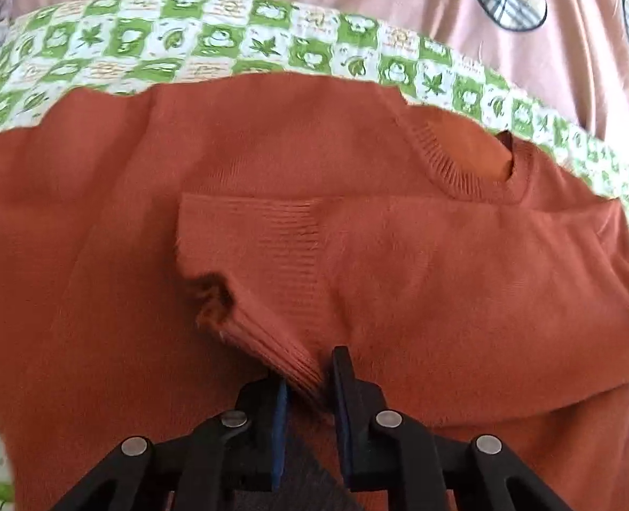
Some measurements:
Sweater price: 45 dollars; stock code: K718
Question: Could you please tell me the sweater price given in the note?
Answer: 45 dollars

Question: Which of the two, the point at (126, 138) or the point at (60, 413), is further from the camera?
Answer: The point at (126, 138).

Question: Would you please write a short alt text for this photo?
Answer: A black two-fingered gripper reaches toward the folded sleeve of a rust-orange sweater lying on a green-and-white patterned cloth.

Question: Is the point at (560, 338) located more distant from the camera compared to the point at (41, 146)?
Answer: Yes.

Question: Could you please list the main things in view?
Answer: Sweater, patterned cloth, pink fabric, black gripper

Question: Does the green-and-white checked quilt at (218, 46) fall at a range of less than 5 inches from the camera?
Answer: No.

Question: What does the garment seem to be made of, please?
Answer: Knitted fabric

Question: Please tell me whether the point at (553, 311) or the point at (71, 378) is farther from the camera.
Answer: The point at (553, 311).

